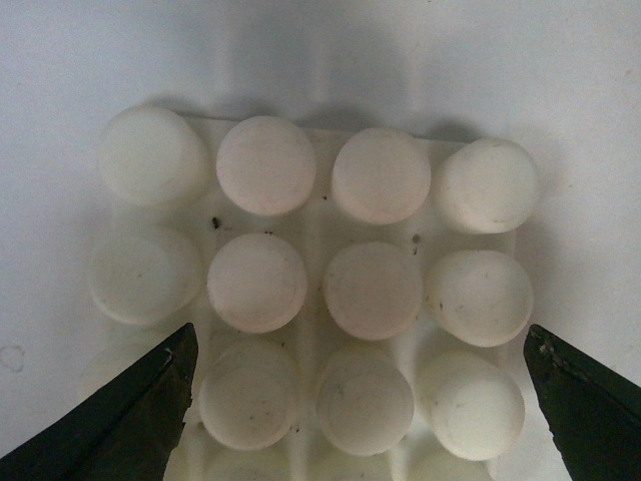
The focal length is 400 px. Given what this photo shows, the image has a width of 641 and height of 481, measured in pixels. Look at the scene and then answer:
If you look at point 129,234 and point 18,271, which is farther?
point 18,271

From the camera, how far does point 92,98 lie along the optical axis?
0.132m

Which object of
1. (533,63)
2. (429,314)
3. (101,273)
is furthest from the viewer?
(533,63)

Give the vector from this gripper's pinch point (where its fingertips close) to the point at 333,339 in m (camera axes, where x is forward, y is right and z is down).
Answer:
(0.022, -0.004, 0.006)

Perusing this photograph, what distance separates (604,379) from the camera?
77 millimetres

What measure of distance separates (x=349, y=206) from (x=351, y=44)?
6.7 cm

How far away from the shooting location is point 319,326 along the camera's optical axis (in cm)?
12.2

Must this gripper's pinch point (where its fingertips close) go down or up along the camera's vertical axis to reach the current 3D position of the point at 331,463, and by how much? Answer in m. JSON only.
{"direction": "down", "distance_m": 0.043}

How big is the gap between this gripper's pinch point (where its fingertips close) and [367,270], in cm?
1.8

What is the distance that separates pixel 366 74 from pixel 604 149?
0.091 m

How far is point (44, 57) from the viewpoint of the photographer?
0.430 feet

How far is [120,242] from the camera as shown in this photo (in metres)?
0.103

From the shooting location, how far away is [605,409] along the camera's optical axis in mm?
75

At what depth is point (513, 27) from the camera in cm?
14.3

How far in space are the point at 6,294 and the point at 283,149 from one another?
0.105 metres

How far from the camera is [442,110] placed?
0.141 metres

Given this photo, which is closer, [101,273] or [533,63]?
[101,273]

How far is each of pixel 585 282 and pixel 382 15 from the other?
119mm

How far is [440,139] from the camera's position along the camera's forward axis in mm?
140

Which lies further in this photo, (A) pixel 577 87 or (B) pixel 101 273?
(A) pixel 577 87

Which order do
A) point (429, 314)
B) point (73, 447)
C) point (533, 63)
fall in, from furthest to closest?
point (533, 63) → point (429, 314) → point (73, 447)

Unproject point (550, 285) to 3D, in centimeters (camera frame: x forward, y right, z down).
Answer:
(13.9, 8.1, 1.4)

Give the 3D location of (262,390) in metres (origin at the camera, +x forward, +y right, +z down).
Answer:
(0.103, -0.015, 0.038)

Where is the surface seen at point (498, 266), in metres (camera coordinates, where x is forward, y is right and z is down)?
(0.110, 0.049, 0.006)

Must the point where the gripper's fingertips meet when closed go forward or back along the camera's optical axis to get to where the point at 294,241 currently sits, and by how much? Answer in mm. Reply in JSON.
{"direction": "forward", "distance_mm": 21}

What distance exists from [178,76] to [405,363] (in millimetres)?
121

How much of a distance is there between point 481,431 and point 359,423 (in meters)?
0.033
